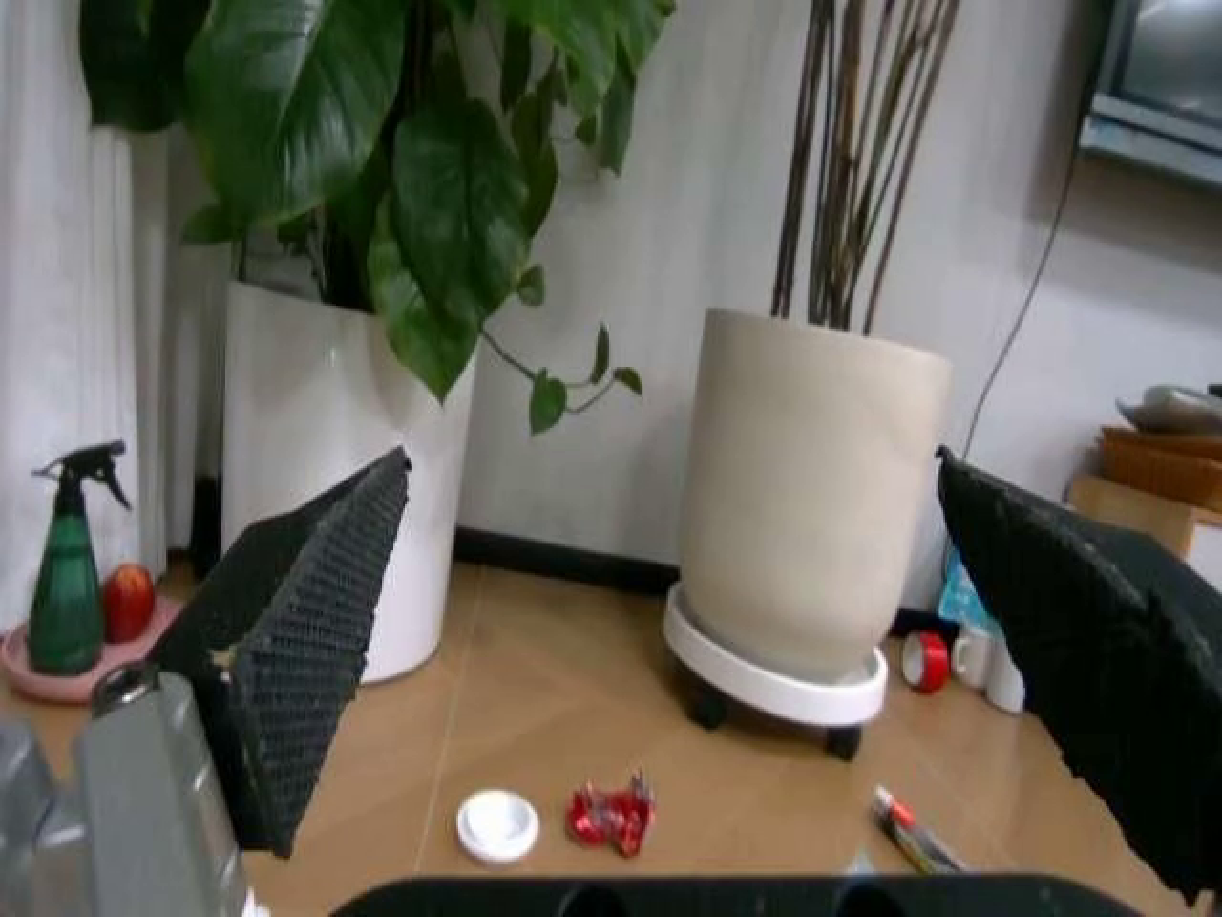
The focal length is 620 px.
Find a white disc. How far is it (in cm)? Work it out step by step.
Pixel: (495, 826)
Opposite edges: (455, 827), (539, 827)
Size in pixels = 539 - 455 = 84 px
True size: about 9.4 cm
Distance = focal length * true size / size in pixels = 620 * 9.4 / 84 = 69.4 cm
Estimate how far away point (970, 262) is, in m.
1.415
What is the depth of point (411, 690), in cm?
91.9
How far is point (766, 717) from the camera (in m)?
1.056
